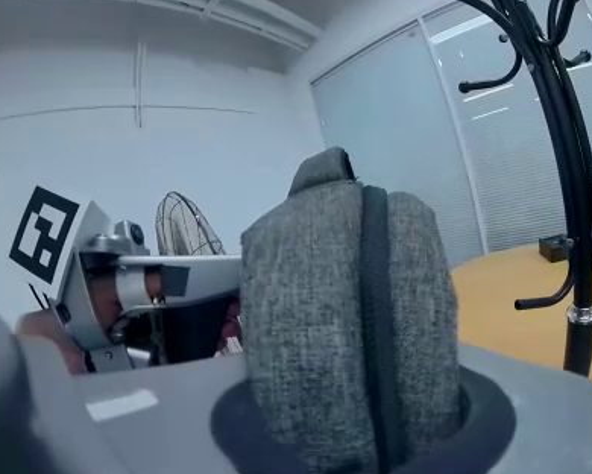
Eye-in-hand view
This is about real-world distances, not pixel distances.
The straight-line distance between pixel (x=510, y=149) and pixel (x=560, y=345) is 115 centimetres.
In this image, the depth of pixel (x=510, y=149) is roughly 87 centimetres.
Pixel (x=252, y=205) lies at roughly 167 centimetres from the camera.
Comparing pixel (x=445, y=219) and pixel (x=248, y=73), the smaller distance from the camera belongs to pixel (x=445, y=219).
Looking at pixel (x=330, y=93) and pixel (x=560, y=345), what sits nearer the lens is pixel (x=560, y=345).
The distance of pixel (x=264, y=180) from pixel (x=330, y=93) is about 91 centimetres.
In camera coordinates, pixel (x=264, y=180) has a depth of 174 centimetres.
